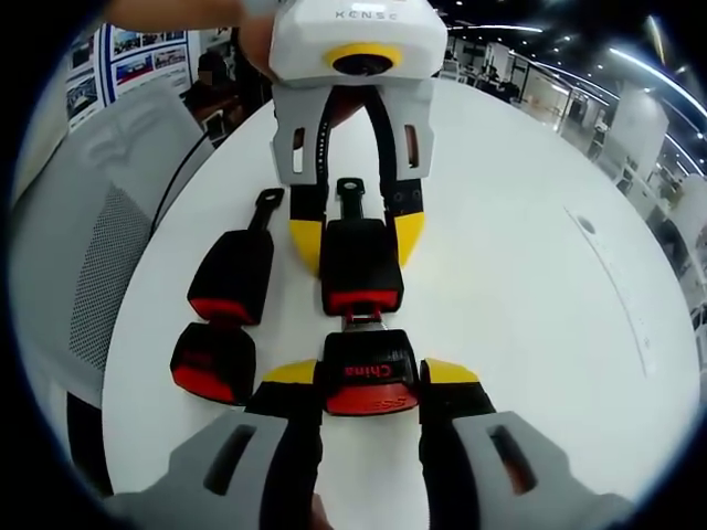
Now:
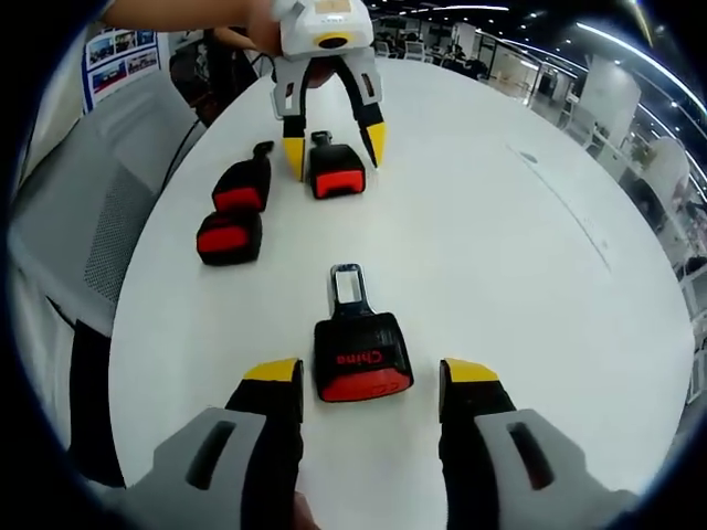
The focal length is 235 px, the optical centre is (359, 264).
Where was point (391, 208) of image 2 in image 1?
[437, 332]
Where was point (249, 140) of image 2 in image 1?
[254, 183]
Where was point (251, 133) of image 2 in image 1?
[258, 172]
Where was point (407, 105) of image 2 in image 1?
[452, 143]
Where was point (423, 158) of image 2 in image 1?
[479, 234]
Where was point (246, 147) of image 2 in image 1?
[249, 195]
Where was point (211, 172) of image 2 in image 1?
[204, 228]
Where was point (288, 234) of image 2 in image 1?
hidden
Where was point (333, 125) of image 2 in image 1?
[367, 172]
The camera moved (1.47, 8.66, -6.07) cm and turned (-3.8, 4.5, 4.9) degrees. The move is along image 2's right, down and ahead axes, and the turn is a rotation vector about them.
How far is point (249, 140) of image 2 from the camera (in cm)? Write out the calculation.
In image 1: (254, 183)
Lens distortion: too large to triangulate
Depth ≈ 30.1 cm
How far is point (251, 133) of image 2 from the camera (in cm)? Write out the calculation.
In image 1: (258, 172)
Lens distortion: too large to triangulate
Depth ≈ 31.7 cm
